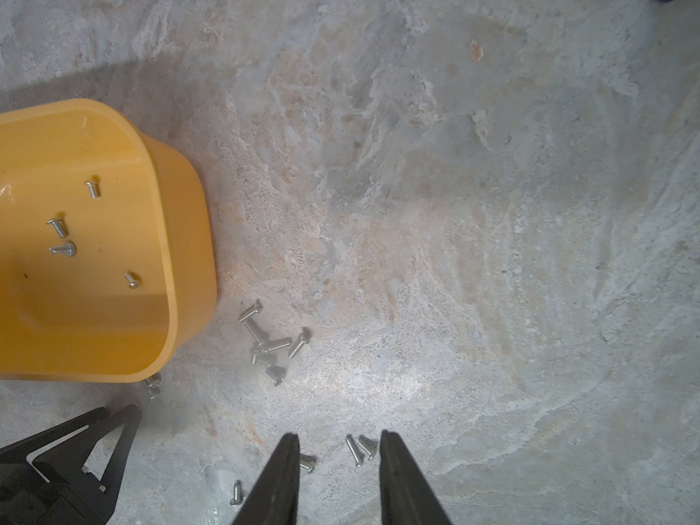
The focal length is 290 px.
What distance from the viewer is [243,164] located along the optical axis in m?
0.23

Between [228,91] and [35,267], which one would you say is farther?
[35,267]

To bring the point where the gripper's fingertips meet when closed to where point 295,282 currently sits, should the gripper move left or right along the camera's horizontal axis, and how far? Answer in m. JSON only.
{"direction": "left", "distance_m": 0.041}

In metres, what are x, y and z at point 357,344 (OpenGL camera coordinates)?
(0.006, -0.061, -0.230)

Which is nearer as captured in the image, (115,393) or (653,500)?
(653,500)

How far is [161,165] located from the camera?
7.09 inches

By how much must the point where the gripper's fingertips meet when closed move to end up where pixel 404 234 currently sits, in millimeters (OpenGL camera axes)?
(42, 73, -122)

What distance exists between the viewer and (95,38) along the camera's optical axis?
23.7 centimetres

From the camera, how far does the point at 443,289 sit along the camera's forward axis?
0.703 feet

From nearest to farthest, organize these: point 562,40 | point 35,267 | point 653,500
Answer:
point 562,40 → point 653,500 → point 35,267

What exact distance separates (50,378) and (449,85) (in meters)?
0.34

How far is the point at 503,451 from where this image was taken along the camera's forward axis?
0.22 m

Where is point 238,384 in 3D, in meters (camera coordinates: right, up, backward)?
(-0.099, -0.101, -0.253)

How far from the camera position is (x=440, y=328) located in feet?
0.71

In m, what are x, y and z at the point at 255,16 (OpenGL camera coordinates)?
(-0.067, 0.161, -0.214)

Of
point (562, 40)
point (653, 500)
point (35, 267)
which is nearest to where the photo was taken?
point (562, 40)

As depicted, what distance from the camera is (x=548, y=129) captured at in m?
0.19

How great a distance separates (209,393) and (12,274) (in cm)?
22.6

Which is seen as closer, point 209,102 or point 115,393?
point 209,102

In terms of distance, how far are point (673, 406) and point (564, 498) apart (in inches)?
3.72

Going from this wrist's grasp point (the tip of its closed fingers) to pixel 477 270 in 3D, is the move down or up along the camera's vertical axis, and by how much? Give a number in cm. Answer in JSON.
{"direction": "up", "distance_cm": 4.9}

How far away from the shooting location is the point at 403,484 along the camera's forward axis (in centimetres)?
6.8

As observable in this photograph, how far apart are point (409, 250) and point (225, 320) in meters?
0.16

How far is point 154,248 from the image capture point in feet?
0.81

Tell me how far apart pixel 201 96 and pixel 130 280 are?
0.513 ft

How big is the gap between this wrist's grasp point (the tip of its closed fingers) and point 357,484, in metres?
0.20

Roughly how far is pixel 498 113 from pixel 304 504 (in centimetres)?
32.8
